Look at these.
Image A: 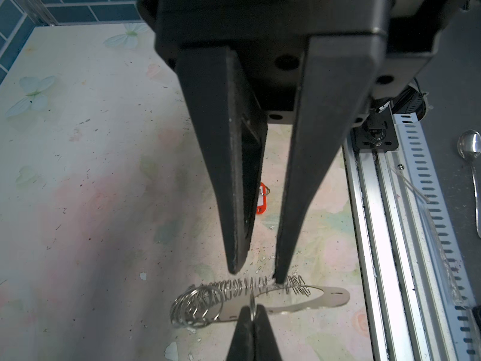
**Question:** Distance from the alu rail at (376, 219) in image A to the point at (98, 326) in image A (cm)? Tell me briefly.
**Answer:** My estimate is 40.6 cm.

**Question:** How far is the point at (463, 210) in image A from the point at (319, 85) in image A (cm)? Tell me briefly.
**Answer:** 38.4 cm or so.

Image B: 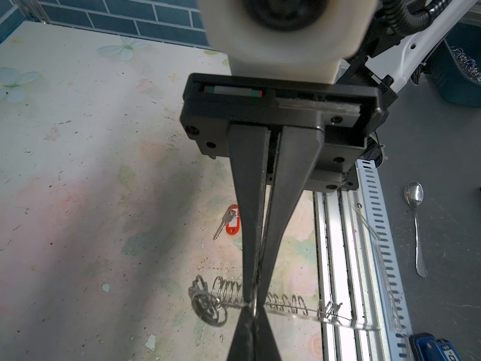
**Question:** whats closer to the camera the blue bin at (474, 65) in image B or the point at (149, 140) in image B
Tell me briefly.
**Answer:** The point at (149, 140) in image B is closest.

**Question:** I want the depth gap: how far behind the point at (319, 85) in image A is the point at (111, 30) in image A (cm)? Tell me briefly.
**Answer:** Close to 44.8 cm.

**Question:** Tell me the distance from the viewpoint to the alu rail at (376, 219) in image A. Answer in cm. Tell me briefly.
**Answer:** About 28.4 cm.

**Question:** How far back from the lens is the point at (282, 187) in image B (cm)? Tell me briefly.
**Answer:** 9.3 cm from the camera.

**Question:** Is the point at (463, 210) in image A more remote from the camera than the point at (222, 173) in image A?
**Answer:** Yep

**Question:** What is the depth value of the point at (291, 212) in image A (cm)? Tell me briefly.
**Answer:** Roughly 6.9 cm.

